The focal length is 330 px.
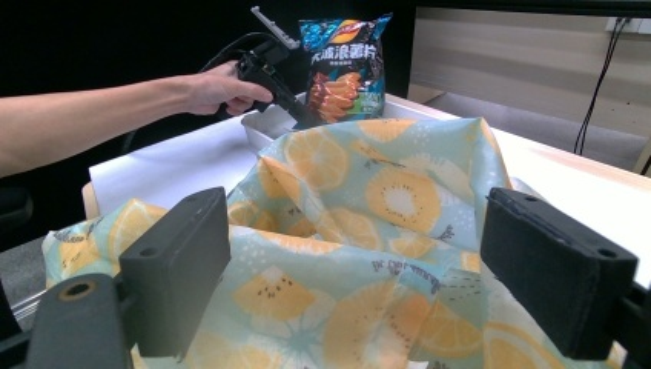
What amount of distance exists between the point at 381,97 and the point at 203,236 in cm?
49.5

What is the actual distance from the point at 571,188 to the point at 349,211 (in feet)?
1.006

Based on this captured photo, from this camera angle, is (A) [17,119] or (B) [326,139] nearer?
(B) [326,139]

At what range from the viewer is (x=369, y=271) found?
5.18 inches

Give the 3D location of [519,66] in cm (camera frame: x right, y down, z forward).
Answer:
(80.4, -48.3, 136.8)

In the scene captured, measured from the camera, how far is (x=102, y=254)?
143mm

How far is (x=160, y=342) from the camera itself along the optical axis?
0.069 meters

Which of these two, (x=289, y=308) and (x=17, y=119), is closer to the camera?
(x=289, y=308)

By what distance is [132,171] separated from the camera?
529 millimetres

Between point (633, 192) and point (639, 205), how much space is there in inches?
0.90

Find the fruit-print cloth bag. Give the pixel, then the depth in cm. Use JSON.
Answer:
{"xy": [369, 231], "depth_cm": 23.5}

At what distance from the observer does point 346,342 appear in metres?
0.134

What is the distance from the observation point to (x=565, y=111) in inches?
51.62

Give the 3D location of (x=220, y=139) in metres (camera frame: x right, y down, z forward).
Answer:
(-0.185, -0.079, 0.588)

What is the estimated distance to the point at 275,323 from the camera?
0.136 m

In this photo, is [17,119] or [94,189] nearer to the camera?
[17,119]

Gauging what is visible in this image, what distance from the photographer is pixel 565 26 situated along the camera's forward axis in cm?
119.4

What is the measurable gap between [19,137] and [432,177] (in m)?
0.463
